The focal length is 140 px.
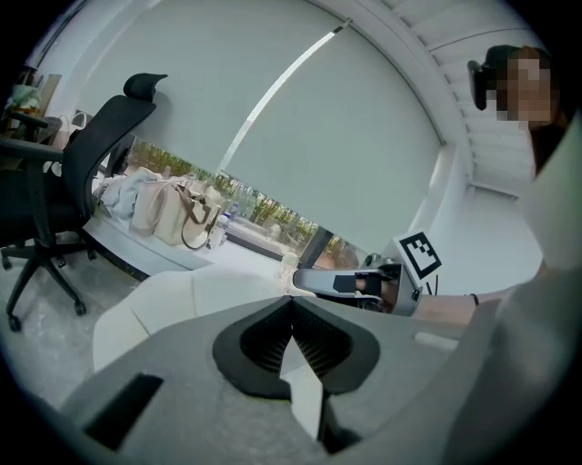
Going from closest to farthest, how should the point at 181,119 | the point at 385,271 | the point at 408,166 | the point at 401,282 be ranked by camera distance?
the point at 401,282, the point at 385,271, the point at 181,119, the point at 408,166

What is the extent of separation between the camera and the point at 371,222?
1044 mm

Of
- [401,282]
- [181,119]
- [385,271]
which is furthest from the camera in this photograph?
[181,119]

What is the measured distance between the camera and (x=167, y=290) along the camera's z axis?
0.366 m

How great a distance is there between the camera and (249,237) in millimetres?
1024

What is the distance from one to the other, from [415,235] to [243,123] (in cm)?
87.0

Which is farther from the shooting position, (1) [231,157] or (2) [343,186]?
(2) [343,186]

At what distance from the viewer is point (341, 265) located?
4.828 ft

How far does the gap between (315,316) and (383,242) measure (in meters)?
1.399

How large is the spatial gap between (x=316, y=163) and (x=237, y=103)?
1.902 feet

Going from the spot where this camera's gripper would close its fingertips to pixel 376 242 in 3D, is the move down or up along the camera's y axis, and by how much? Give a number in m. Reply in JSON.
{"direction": "down", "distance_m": 0.072}

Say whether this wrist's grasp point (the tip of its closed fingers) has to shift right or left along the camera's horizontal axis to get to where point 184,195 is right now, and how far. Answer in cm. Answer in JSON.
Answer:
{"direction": "left", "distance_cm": 51.7}

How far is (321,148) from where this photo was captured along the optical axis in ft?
2.538

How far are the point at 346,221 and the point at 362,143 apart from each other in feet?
1.891

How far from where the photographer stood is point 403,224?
118.6 cm

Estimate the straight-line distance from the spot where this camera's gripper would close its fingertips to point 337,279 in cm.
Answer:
6.5

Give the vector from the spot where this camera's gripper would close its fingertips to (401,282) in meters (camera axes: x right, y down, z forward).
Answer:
(0.113, 0.006, 0.010)

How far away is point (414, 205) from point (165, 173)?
2442 millimetres

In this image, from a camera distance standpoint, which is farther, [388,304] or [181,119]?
[181,119]

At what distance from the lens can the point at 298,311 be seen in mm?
94

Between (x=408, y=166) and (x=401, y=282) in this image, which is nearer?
(x=401, y=282)

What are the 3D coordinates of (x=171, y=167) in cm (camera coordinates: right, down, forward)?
(-102.7, -52.9, 92.2)

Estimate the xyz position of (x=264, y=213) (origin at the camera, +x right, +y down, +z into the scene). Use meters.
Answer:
(-0.240, -0.136, 1.278)

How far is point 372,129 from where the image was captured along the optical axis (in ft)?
2.636

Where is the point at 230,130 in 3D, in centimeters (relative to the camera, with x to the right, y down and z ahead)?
(-32.2, -53.5, 62.4)

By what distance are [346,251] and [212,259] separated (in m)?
1.368

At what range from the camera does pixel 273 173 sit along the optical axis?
2.477 feet
